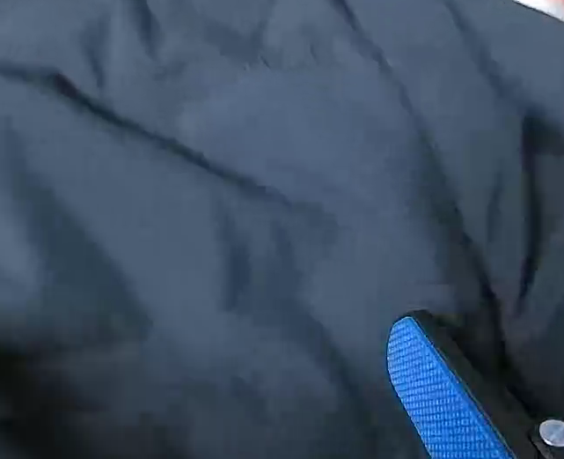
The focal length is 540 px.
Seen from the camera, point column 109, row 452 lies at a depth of 9.8 cm.
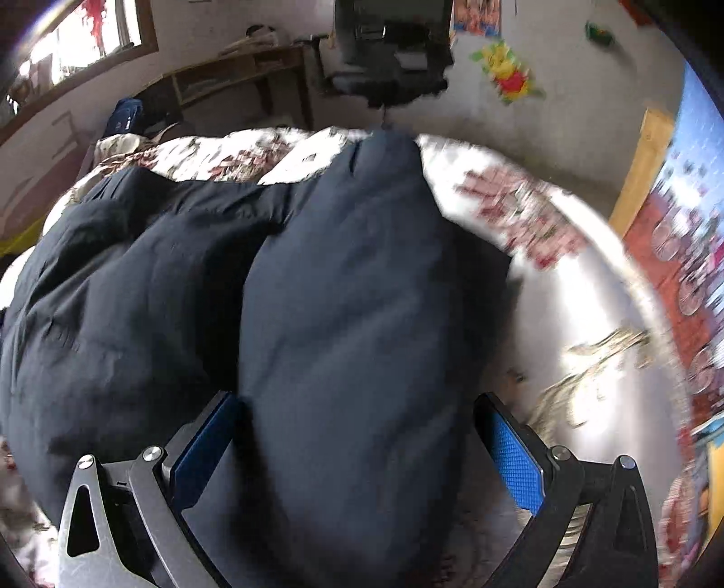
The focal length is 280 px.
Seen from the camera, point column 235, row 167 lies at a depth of 32.4 cm.
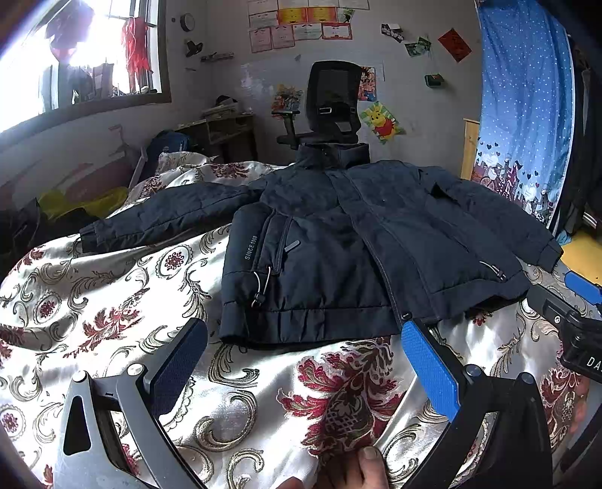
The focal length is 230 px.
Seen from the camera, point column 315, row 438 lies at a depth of 14.8 cm.
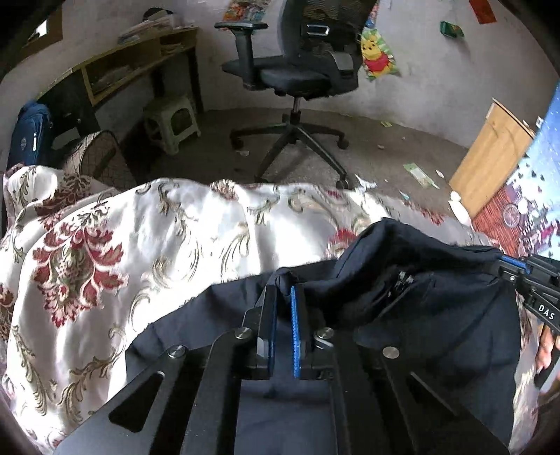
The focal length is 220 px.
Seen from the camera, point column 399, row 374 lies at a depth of 5.2 cm.
